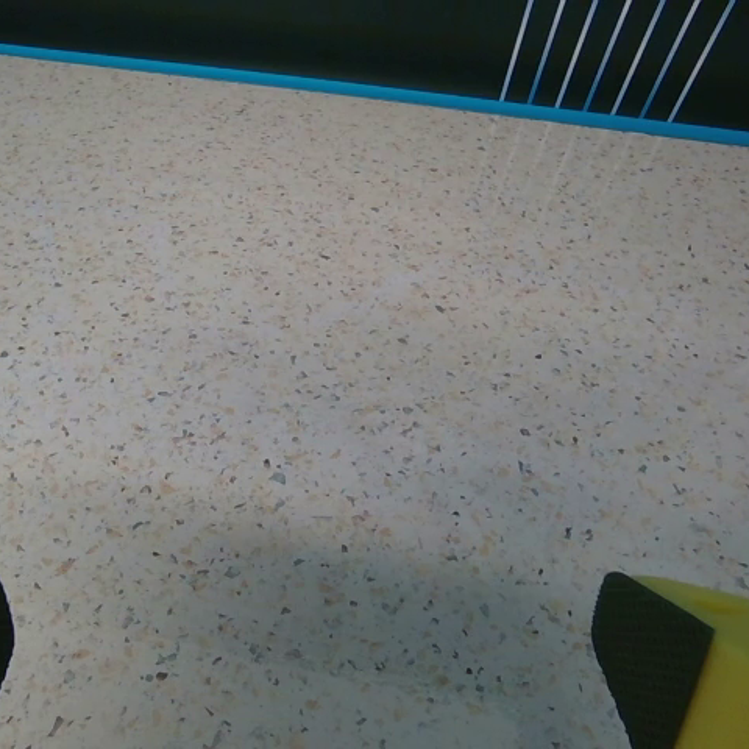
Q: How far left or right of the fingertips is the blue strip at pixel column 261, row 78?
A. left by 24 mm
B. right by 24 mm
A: A
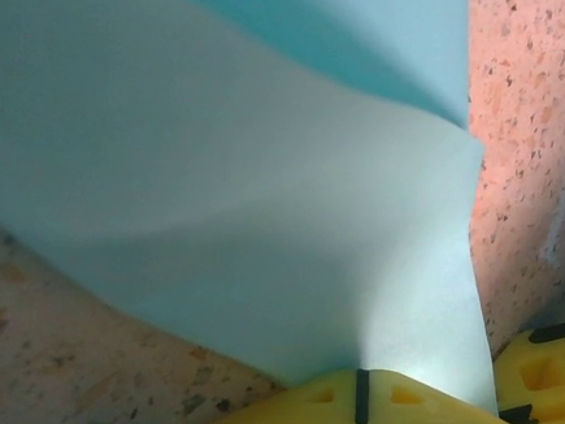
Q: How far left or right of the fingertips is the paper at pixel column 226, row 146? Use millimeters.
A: left by 16 mm
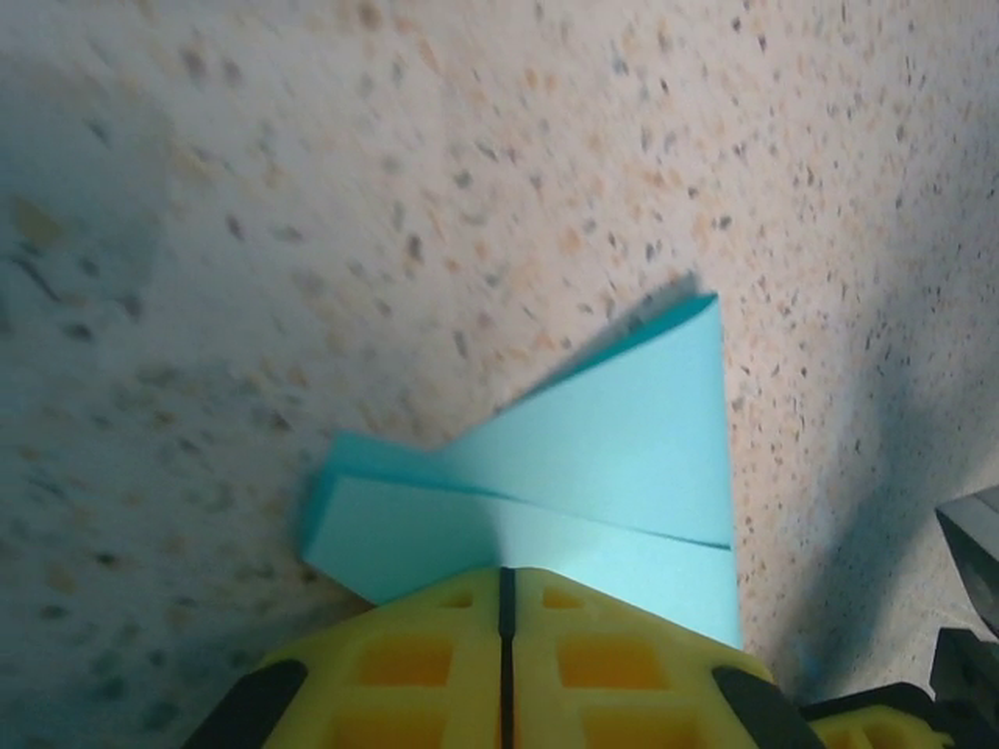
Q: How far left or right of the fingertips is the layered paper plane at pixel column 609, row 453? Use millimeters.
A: right by 17 mm
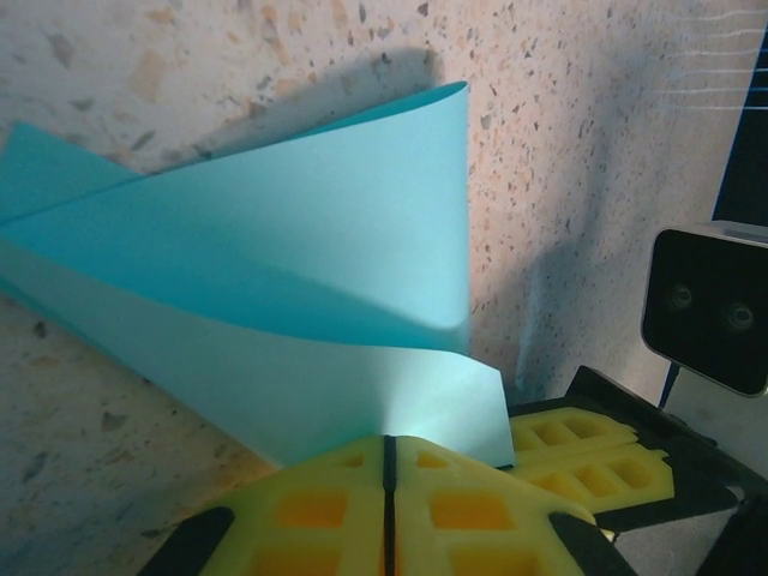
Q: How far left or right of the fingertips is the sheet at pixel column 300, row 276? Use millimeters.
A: left by 15 mm
